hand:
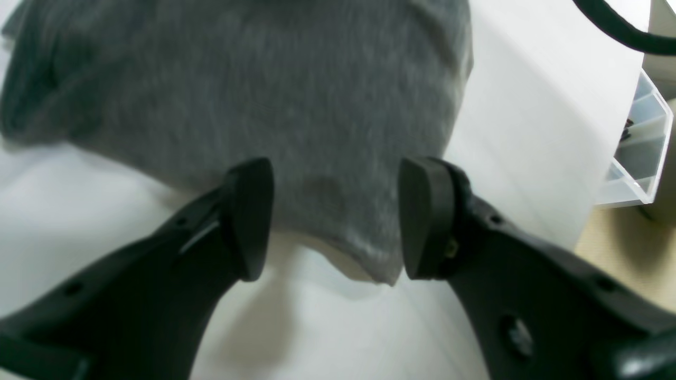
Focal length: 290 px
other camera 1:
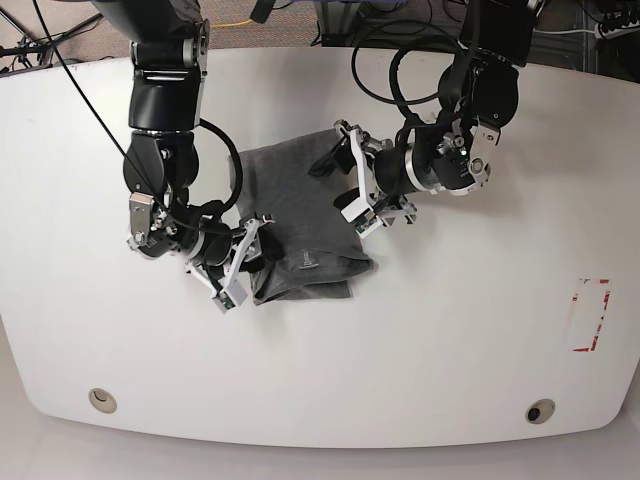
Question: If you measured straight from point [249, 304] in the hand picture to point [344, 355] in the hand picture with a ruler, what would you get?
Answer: 2.4 in

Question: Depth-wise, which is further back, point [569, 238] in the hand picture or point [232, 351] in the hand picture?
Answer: Point [569, 238] in the hand picture

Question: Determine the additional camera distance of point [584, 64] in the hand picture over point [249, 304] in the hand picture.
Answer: 3.4 in

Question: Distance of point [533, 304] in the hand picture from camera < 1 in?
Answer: No

